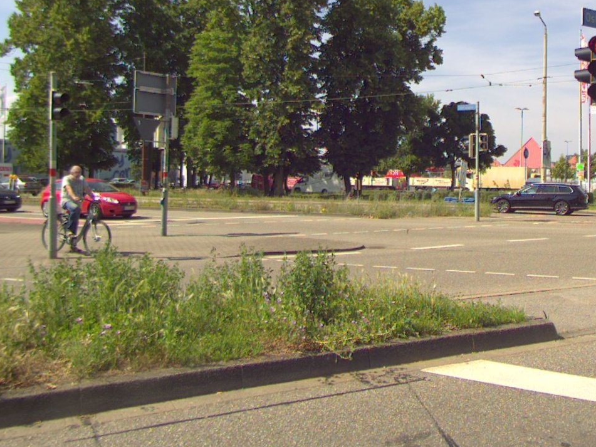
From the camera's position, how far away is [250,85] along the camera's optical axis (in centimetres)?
4813

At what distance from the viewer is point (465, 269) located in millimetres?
9702

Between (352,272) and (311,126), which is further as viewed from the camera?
(311,126)

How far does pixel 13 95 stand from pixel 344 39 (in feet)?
143

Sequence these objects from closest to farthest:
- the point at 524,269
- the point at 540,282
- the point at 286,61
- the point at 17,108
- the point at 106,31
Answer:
1. the point at 540,282
2. the point at 524,269
3. the point at 286,61
4. the point at 106,31
5. the point at 17,108

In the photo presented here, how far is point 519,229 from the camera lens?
17.2 meters

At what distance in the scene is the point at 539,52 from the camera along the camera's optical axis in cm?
3487

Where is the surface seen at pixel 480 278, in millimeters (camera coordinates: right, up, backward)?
(2637, -767, -8774)

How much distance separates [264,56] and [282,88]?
2941 mm

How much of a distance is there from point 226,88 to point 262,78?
11.7 ft

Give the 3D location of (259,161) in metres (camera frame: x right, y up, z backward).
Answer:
(-2.88, 4.69, -48.68)

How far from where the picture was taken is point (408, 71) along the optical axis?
1975 inches

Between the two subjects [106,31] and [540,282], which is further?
[106,31]

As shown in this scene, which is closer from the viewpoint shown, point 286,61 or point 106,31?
point 286,61

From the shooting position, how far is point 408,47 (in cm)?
5103

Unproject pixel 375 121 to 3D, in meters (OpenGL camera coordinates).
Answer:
(7.59, 9.57, -59.28)

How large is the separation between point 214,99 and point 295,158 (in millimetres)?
7785

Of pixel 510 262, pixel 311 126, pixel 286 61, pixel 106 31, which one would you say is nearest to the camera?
pixel 510 262

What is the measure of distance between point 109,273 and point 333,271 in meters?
3.46

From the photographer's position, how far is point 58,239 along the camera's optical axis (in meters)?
13.5

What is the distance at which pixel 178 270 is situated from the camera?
10090 mm

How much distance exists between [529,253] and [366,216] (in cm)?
1087

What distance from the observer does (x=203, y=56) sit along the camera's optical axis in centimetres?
5351
